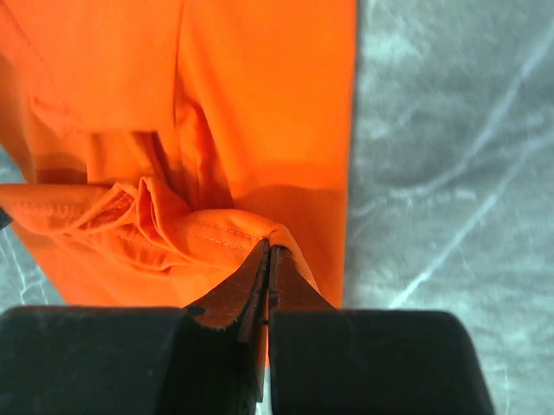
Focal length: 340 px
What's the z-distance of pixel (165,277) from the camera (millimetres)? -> It's 199 millimetres away.
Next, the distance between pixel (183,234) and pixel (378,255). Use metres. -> 0.107 metres or so.
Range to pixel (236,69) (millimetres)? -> The depth is 145 millimetres.
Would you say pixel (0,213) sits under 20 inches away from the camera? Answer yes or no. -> Yes.
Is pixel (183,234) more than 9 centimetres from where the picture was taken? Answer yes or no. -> Yes.
